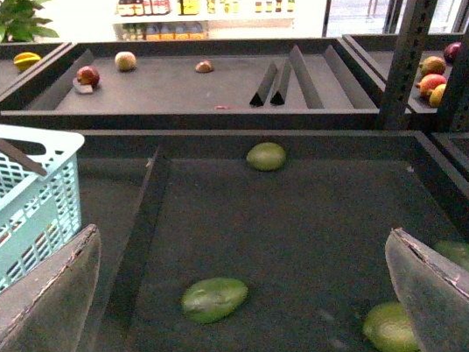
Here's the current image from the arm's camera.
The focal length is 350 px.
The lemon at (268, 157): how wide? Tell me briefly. About 0.090 m.
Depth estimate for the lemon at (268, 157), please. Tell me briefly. Somewhere near 0.810 m.
